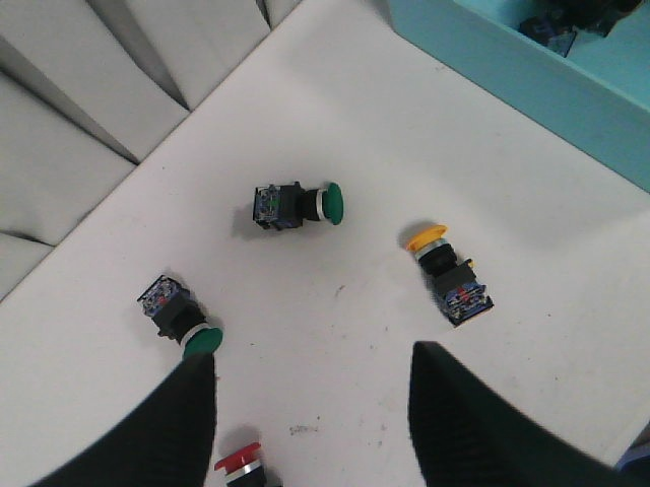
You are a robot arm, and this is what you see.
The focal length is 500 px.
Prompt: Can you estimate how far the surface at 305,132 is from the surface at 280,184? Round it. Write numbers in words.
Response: six centimetres

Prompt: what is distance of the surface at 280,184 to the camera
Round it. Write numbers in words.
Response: forty-eight centimetres

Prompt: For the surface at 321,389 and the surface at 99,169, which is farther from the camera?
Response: the surface at 99,169

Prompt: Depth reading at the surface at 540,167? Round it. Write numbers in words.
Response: forty-three centimetres

